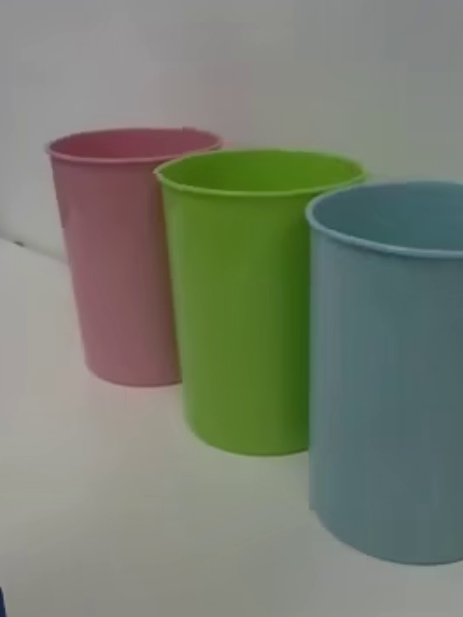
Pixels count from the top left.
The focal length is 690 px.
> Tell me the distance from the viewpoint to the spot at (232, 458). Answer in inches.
22.4 in
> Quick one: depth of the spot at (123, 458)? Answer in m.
0.571 m
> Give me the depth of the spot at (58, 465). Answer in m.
0.566 m
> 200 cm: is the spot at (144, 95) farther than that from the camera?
no
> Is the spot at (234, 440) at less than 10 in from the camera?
no
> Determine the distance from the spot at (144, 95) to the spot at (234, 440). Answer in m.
0.432 m
